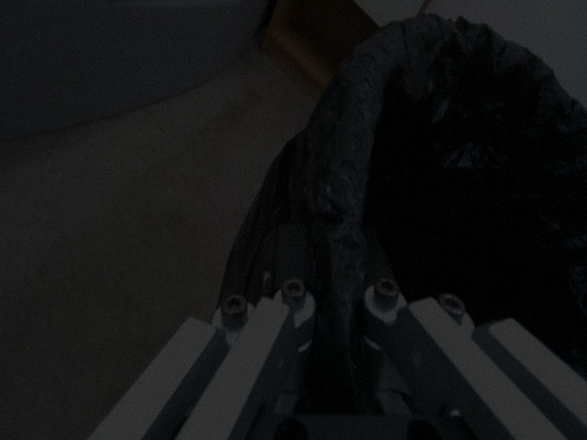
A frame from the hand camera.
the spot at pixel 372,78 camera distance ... 0.13 m
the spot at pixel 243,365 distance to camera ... 0.07 m
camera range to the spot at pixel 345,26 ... 1.21 m
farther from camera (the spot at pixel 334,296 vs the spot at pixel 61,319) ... the spot at pixel 61,319
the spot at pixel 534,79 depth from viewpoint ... 0.17 m
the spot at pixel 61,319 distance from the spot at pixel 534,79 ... 0.50 m
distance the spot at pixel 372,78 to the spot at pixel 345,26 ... 1.21 m
